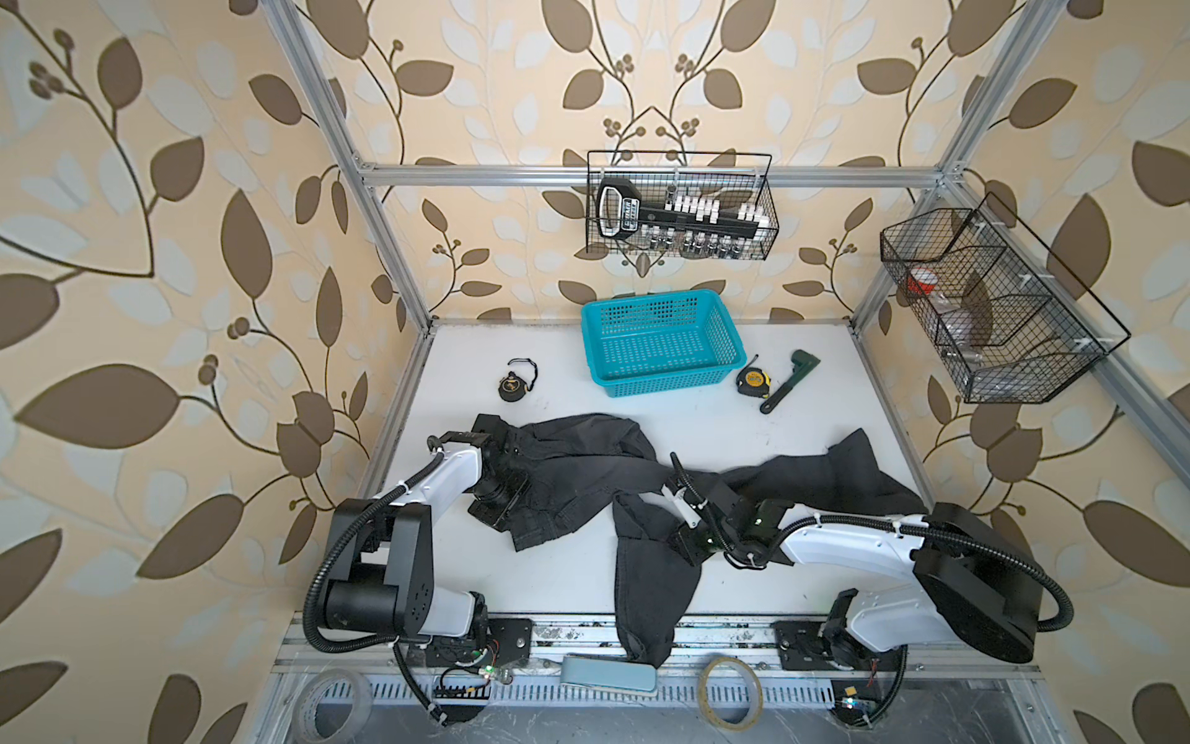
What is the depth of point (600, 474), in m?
0.86
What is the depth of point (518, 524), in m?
0.84
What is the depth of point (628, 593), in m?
0.79
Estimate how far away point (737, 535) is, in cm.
66.5
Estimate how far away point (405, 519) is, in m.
0.45
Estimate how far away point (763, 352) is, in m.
1.16
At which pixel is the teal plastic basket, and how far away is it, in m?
(662, 342), 1.192 m
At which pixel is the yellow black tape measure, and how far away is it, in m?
(753, 381), 1.075 m
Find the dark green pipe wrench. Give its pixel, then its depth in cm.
(804, 363), 112.5 cm
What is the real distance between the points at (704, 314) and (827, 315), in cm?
36.4
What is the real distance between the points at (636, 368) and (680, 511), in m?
0.43
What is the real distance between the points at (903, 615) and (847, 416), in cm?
56.5
